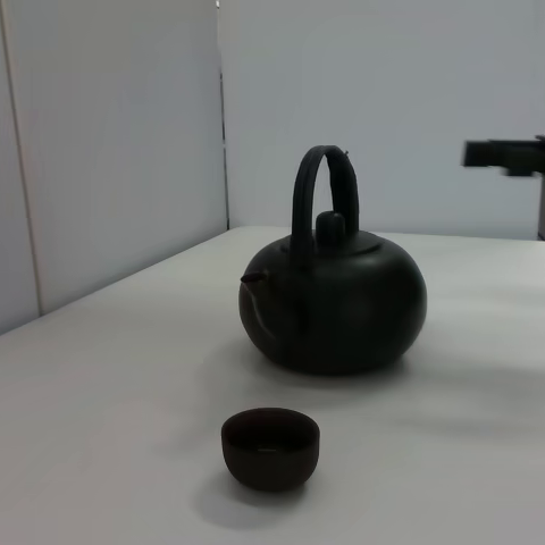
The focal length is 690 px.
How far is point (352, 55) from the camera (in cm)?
84.6
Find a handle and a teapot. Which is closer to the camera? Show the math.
Handle: pixel (343, 181), depth ≈ 50.7 cm
Teapot: pixel (333, 298), depth ≈ 45.4 cm
Comparison: 45.4 < 50.7
Closer to the camera: teapot
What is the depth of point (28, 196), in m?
0.637
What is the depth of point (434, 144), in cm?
83.3
